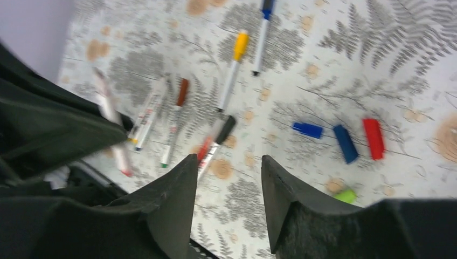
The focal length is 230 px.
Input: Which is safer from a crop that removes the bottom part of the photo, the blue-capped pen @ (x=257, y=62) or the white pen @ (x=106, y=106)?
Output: the blue-capped pen
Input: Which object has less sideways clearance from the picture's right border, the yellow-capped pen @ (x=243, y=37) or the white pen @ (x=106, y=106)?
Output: the yellow-capped pen
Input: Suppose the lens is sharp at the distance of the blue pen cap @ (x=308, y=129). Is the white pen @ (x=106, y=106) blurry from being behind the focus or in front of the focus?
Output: in front of the focus
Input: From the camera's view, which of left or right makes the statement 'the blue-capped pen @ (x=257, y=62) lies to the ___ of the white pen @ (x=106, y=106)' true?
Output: right
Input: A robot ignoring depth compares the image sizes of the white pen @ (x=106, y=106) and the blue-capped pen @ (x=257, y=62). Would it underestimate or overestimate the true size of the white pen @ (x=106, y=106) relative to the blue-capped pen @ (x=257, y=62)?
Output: overestimate
